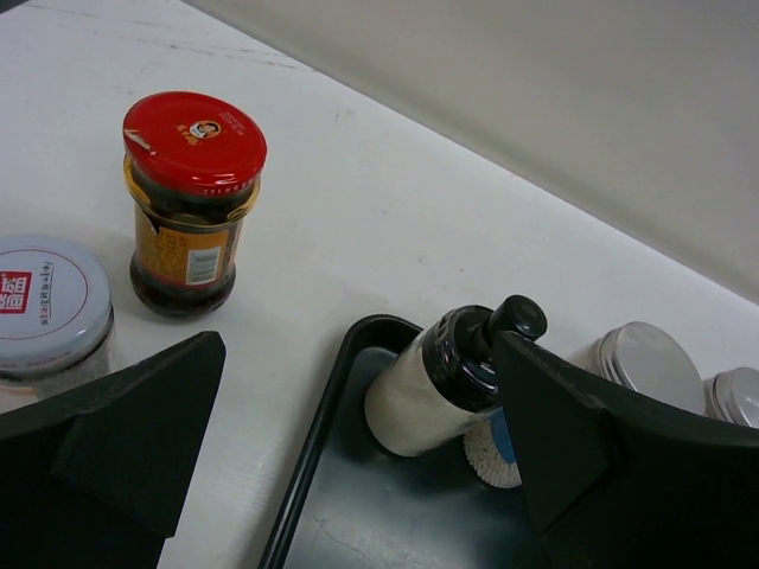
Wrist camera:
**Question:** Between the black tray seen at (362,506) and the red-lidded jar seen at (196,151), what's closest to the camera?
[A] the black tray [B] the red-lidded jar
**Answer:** B

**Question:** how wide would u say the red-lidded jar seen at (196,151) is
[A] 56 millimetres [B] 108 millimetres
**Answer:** A

